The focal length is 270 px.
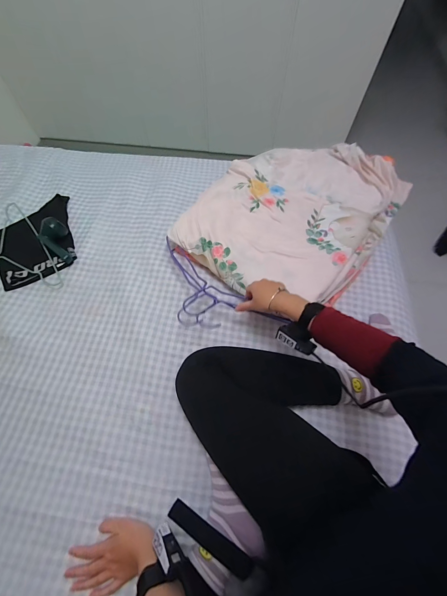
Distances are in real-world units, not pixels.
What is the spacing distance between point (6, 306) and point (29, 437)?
0.34m

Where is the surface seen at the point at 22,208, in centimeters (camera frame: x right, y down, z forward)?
(-66.2, -29.6, 84.9)

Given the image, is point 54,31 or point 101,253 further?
point 54,31

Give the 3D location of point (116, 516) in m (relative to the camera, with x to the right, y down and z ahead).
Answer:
(-0.199, 0.401, 0.518)

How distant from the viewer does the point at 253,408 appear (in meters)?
0.57

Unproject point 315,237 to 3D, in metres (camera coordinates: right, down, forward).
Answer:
(0.245, -0.164, 0.723)

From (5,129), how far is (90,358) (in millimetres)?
1624

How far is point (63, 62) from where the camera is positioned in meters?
1.49

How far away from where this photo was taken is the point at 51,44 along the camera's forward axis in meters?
1.41

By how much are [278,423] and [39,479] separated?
48.4 centimetres

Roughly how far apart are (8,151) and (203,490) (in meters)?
1.30

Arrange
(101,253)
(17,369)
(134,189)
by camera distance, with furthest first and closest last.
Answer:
(134,189) → (101,253) → (17,369)

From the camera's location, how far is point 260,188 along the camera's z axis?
2.595 feet

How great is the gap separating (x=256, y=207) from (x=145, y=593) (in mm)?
796

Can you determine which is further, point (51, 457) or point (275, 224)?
point (275, 224)

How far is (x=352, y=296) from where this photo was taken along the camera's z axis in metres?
0.74

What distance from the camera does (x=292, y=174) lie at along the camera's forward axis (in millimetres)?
852

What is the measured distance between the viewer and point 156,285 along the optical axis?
0.74m

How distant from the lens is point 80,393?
0.62 m

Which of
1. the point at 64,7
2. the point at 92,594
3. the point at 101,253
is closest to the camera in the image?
the point at 92,594

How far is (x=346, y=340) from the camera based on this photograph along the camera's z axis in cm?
44.5

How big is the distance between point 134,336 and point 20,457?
1.053 feet

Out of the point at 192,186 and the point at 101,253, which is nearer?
the point at 101,253
